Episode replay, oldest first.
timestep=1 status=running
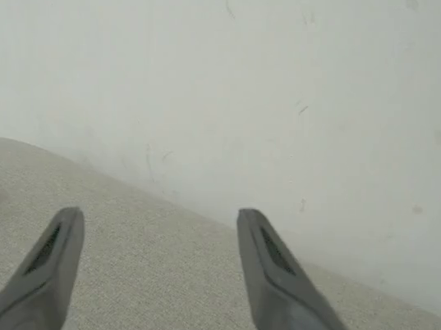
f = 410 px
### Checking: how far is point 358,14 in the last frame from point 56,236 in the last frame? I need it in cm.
43.9

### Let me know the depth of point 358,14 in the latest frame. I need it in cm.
45.1

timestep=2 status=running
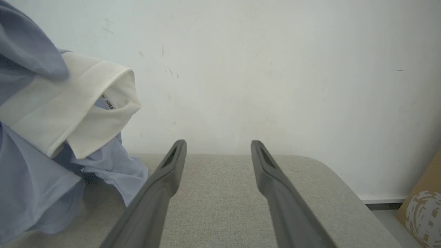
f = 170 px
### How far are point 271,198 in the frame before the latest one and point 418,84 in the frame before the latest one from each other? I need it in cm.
23.0

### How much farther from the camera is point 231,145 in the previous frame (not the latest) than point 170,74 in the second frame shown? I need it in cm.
8.2

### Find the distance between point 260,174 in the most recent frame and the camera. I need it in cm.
8.7

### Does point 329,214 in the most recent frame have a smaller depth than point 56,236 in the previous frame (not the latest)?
no

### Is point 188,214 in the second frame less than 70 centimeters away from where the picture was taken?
yes

